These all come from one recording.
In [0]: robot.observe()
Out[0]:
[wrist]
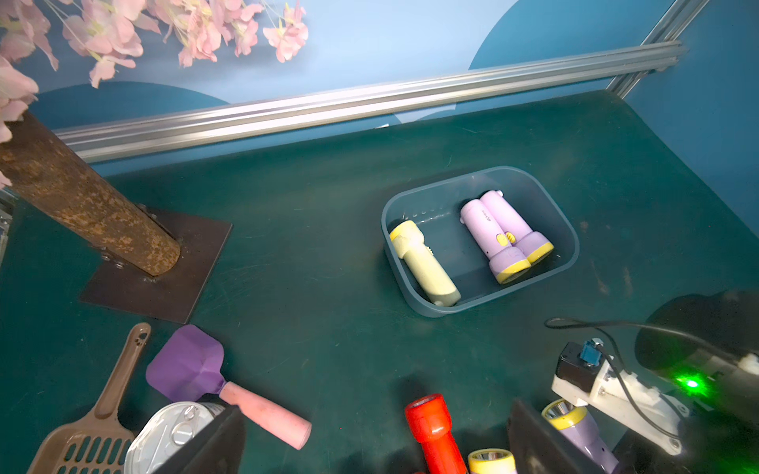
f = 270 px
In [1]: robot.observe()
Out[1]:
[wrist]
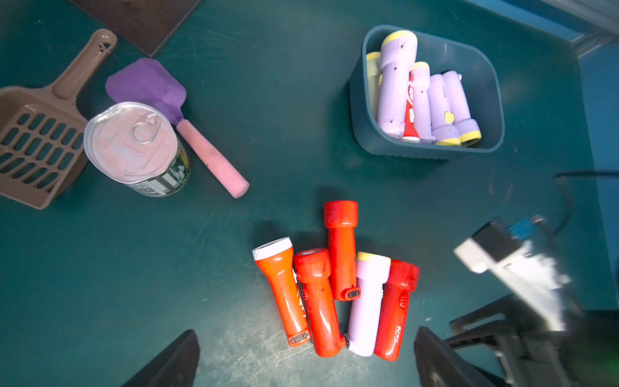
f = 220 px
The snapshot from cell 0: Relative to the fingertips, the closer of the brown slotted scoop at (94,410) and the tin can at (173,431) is the tin can.
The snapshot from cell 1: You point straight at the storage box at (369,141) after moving 3.6in right and 1.0in up.
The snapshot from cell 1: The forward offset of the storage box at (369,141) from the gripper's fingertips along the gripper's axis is 10.0in.
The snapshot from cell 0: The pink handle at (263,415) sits 9.2in from the gripper's fingertips.
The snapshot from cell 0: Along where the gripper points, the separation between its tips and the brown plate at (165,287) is 8.8in.
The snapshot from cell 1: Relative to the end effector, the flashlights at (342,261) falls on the right.
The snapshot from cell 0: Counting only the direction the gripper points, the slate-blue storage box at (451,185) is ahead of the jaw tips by 12.3in.
